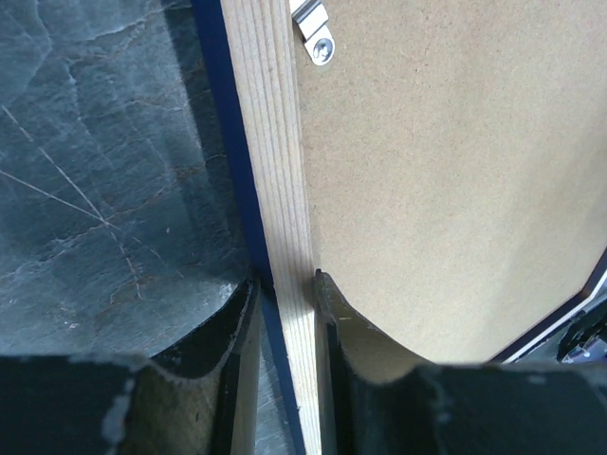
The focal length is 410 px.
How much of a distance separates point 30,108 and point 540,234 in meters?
0.269

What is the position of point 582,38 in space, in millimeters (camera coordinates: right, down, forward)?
(113, -76, 167)

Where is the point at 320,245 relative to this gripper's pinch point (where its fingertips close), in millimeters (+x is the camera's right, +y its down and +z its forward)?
(11, -12, 0)

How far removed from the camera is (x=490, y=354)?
0.350m

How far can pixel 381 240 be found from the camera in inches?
6.60

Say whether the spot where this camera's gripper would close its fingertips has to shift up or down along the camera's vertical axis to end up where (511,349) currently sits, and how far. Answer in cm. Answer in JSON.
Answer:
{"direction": "down", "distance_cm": 9.2}

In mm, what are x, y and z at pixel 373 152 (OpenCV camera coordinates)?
(23, -25, 137)

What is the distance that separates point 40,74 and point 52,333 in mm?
75

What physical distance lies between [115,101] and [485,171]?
0.152 meters

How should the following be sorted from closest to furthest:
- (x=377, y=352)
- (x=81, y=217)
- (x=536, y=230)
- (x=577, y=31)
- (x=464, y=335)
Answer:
1. (x=377, y=352)
2. (x=81, y=217)
3. (x=577, y=31)
4. (x=536, y=230)
5. (x=464, y=335)

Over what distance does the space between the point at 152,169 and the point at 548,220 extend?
0.239m

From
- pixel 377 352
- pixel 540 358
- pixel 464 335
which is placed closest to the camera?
pixel 377 352

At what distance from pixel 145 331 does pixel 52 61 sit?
0.089 m

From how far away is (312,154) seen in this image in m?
0.123

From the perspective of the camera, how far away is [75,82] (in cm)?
8.7

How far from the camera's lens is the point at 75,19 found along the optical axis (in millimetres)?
81

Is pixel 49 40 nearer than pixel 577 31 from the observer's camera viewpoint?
Yes

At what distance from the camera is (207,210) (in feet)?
0.407

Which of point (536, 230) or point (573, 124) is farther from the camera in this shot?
point (536, 230)

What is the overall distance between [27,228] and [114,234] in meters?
0.021

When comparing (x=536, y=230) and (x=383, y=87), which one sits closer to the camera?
(x=383, y=87)

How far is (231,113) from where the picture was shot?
0.101 metres

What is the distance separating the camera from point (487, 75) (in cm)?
14.7

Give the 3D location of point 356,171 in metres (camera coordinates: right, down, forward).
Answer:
(0.017, -0.019, 0.138)

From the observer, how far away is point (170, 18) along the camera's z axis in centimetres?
9.0

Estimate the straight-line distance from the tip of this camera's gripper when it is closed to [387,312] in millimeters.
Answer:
77

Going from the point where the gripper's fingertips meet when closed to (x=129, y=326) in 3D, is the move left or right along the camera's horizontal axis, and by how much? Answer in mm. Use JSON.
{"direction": "left", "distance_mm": 52}
